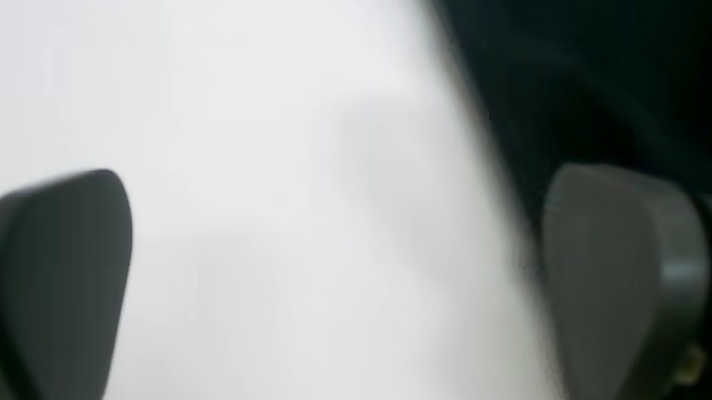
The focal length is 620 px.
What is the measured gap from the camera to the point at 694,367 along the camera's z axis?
0.072 meters

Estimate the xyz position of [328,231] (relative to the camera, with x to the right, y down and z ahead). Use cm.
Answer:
(-1.2, 1.4, 26.4)

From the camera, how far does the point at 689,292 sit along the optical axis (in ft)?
0.225

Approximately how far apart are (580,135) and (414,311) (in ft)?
0.301

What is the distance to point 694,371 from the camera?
7.3cm

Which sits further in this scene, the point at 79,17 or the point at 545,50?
the point at 79,17

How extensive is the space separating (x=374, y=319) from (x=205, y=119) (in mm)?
123

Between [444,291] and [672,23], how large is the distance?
0.124 metres

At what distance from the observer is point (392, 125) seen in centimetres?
25.4

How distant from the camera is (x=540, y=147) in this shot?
22.6 centimetres

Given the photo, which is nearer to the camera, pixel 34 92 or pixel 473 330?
pixel 473 330

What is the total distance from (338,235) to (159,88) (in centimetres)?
11.9

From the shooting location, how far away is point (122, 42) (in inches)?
12.33

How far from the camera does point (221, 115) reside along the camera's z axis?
288 millimetres

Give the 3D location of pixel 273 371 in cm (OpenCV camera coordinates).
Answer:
(-3.7, 7.7, 27.2)

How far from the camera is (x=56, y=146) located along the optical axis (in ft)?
1.077

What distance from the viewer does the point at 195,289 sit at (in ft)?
0.951

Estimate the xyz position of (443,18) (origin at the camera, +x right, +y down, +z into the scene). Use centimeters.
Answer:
(3.4, -7.0, 24.7)

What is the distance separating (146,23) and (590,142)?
8.47 inches

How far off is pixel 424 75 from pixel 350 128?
0.037m

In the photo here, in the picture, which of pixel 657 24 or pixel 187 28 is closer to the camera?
pixel 657 24
